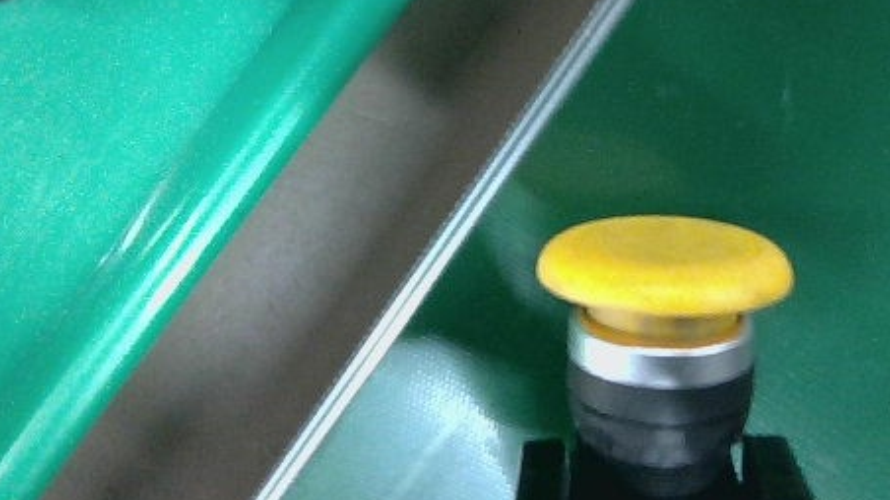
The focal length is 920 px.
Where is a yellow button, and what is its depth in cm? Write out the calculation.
Position in the image: (648, 274)
Edge pixels: (537, 272), (789, 285)
Size in the image = √((789 - 537)² + (285 - 272)²) = 252 px
Real size ≈ 4.0 cm
Distance = focal length × real size / size in the image = 920 × 4.0 / 252 = 14.6 cm
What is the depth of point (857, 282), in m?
0.175
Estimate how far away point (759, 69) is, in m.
0.164
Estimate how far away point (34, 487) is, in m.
0.202
